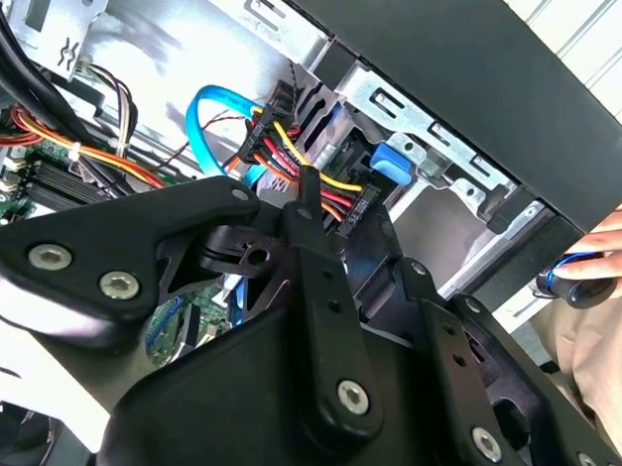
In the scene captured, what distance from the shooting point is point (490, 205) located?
162 mm

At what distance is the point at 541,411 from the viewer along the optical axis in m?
0.090

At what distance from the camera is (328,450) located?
6.2 centimetres

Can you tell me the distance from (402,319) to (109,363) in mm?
71

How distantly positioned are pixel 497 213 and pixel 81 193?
283 mm

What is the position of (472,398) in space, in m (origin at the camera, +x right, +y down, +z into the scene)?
(0.032, 0.032, 0.077)

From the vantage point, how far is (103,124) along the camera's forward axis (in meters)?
0.282

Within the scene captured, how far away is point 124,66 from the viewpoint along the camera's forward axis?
26.8 cm

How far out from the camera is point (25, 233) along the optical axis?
0.219ft

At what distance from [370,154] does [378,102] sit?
0.100ft

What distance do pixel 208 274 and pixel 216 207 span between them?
2.2cm

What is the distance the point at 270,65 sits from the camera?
0.904 ft

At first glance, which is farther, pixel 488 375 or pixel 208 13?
pixel 208 13

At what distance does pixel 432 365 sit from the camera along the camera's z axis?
0.273 feet

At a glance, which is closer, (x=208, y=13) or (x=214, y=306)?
(x=208, y=13)

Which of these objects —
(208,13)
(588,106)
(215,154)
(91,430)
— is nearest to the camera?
(91,430)

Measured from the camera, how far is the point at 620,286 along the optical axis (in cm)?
37.2

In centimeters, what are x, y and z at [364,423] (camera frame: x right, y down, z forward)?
(0.8, 3.0, 6.2)

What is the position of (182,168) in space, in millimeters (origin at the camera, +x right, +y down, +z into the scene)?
(-102, -52, 310)

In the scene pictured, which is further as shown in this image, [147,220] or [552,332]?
[552,332]

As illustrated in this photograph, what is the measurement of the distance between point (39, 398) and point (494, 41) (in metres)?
0.143

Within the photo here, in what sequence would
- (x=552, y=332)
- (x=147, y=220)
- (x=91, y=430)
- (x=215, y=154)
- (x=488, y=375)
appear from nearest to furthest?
(x=91, y=430), (x=147, y=220), (x=488, y=375), (x=215, y=154), (x=552, y=332)

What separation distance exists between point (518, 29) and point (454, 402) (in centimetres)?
10.8
